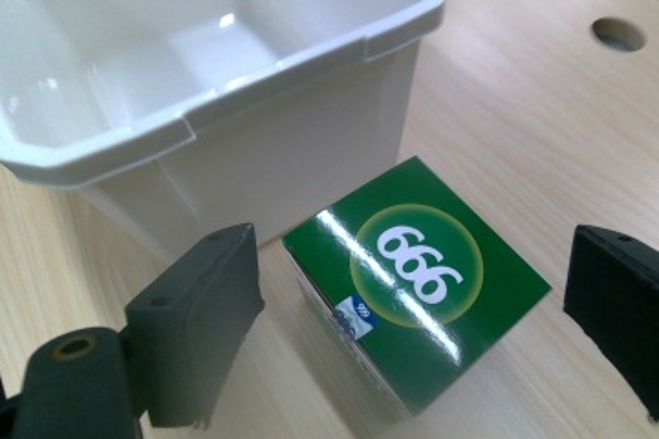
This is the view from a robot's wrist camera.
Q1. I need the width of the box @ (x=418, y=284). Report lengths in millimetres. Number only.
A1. 75

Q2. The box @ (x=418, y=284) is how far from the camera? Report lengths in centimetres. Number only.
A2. 16

